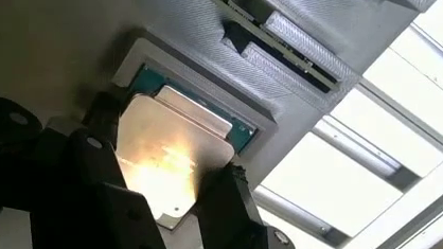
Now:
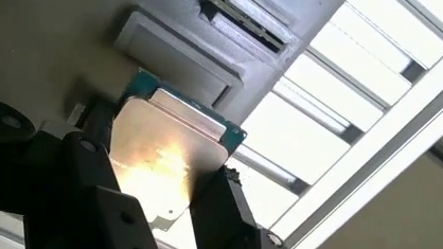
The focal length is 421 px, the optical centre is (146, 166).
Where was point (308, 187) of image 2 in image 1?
[348, 238]
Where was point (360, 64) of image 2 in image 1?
[423, 97]
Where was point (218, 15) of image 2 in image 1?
[252, 45]
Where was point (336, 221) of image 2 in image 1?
out of view
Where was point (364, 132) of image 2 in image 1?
[420, 177]
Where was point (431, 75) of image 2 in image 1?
out of view
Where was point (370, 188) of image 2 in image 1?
[423, 240]
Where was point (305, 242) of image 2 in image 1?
out of view
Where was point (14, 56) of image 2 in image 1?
out of view
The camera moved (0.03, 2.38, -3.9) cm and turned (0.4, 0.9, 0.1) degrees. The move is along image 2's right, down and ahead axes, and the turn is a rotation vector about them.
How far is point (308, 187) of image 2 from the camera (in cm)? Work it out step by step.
Match in image 1: (348, 238)
Lens distortion: small
Corrected for the turn = (348, 238) rotated by (-0.4, -0.9, -0.1) degrees = (340, 240)
Disparity in y = 240 - 187 = 53 px
Pixels from centre = 240 - 166 = 74 px
Depth = (focal length · move down - pixels from centre · move ahead) / disparity = (421 · 2.38 - 74 · (-3.9)) / 53 = (1001.98 - (-288.6)) / 53 = 1290.58 / 53 = 24.4 cm
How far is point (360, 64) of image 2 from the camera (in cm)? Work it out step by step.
Match in image 1: (423, 97)
Lens distortion: small
Corrected for the turn = (423, 97) rotated by (-0.4, -0.9, -0.1) degrees = (413, 100)
Disparity in x = 413 - 360 = 53 px
Pixels from centre = 413 - 146 = 267 px
Depth = (focal length · move right - pixels from centre · move ahead) / disparity = (421 · 0.03 - 267 · (-3.9)) / 53 = (12.63 - (-1041.3)) / 53 = 1053.93 / 53 = 19.9 cm
